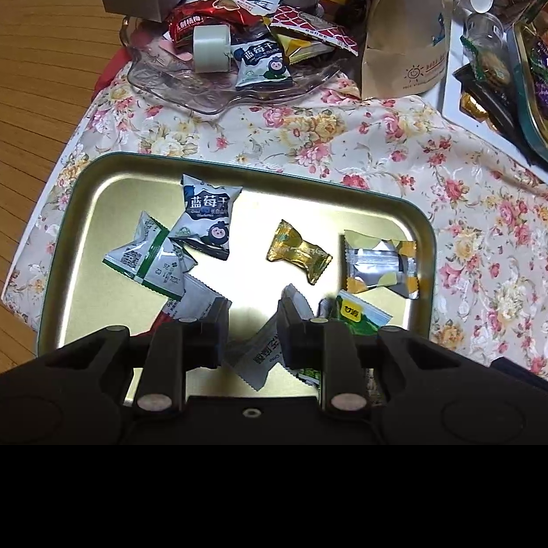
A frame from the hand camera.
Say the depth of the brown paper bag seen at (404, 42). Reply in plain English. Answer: Its depth is about 25.0 cm.
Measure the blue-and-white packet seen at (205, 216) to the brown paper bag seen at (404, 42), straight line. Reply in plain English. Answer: Looks like 23.3 cm.
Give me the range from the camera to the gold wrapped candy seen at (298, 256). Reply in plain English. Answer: Its depth is about 25.4 cm.
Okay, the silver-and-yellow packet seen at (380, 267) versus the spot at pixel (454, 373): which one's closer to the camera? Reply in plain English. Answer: The spot at pixel (454, 373), by the look of it.
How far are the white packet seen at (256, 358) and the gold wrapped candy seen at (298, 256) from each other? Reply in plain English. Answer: About 8.3 cm.
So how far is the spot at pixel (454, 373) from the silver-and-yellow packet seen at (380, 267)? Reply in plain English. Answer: About 18.9 cm.
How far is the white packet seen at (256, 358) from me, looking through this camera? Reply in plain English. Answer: Around 22.2 cm.
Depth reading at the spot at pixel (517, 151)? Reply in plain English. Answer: 28.8 cm, roughly.
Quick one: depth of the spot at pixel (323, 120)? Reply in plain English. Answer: About 26.8 cm from the camera.
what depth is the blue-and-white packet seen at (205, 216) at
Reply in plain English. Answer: 24.3 cm.
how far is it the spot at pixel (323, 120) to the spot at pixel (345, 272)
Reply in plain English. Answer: Close to 12.8 cm.
